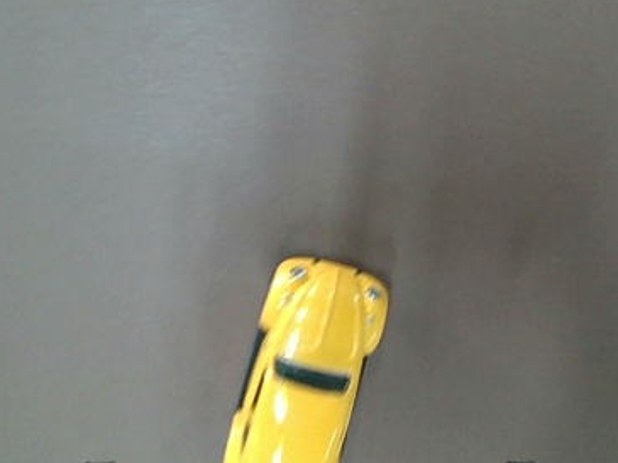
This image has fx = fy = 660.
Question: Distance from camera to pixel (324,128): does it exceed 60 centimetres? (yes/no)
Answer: no

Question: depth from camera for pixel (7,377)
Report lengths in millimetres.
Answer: 275 millimetres

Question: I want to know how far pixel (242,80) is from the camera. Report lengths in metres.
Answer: 0.254 metres

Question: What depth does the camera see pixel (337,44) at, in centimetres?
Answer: 25.2 centimetres

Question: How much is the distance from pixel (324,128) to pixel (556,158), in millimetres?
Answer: 95 millimetres

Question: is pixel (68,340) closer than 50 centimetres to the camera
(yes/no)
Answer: yes

